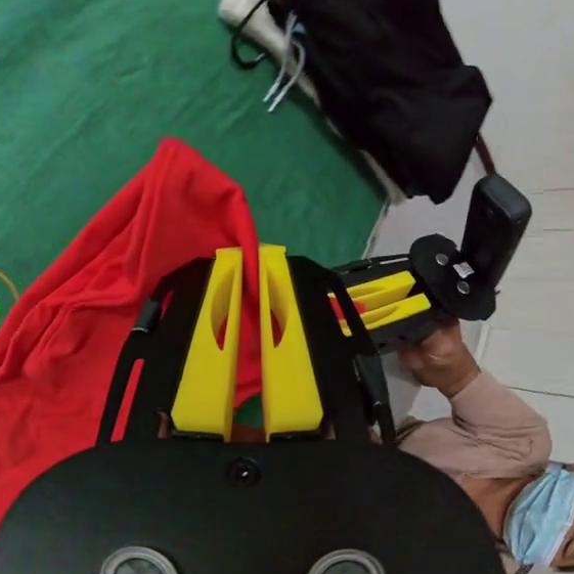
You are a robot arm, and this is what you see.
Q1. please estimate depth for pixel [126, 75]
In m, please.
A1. 0.216 m

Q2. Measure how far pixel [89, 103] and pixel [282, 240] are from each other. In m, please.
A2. 0.268 m

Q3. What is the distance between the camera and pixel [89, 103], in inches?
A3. 7.9 in

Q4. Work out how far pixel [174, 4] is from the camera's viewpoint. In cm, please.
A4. 22.7 cm

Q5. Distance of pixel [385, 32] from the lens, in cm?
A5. 26.1 cm

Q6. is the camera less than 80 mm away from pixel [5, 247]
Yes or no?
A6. No

